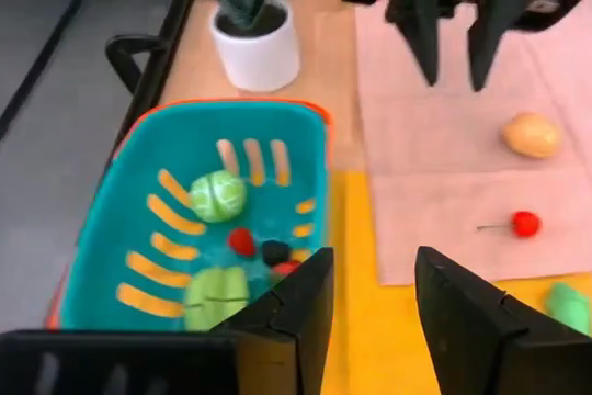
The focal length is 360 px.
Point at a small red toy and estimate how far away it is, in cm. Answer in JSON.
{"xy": [239, 240], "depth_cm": 31.8}
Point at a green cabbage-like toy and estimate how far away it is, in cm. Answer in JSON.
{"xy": [217, 190], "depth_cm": 32.2}
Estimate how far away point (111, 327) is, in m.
0.24
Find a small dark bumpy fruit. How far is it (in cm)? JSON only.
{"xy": [276, 250], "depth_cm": 31.8}
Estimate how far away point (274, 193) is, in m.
0.36
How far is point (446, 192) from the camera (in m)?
0.36
